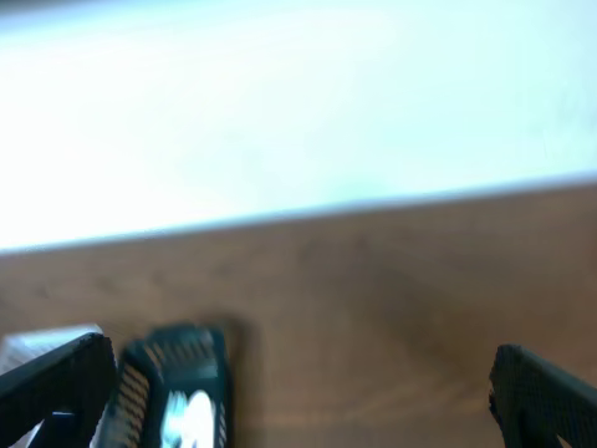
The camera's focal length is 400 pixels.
Tell me which of point <559, 86> and point <52, 299> is more distant from the lens.
Options: point <52, 299> | point <559, 86>
-> point <52, 299>
In this image, is point <328, 118> over 30 centimetres away from the camera?
Options: Yes | No
-> Yes
need distance point <52, 299> to point <328, 118>
Options: 101.9 centimetres | 53.0 centimetres
-> 53.0 centimetres
closer to camera: point <412, 410> or point <428, 107>?
Options: point <428, 107> | point <412, 410>
-> point <412, 410>
How far is point <412, 410> from point <559, 86>?
Options: 47.7 centimetres | 82.0 centimetres
-> 47.7 centimetres
how far away is point <404, 213> from the camera in this shot
Options: 369.4 centimetres | 210.8 centimetres | 68.6 centimetres | 120.3 centimetres
-> 68.6 centimetres
